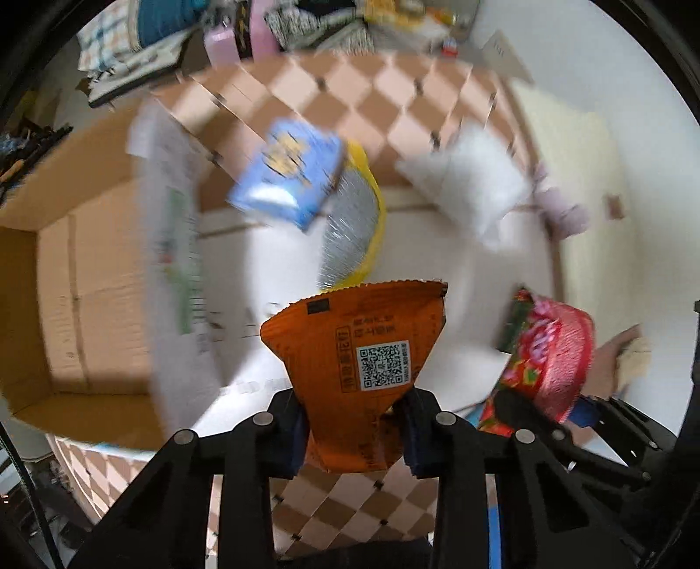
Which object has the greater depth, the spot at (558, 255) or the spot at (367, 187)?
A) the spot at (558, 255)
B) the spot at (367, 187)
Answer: A
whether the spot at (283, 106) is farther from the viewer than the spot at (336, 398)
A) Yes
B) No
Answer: A
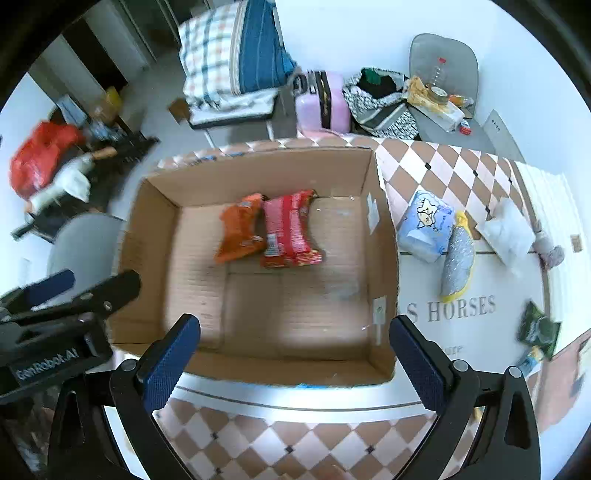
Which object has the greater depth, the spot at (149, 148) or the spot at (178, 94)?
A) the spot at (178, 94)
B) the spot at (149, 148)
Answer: A
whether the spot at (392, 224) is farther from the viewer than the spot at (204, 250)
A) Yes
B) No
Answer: B
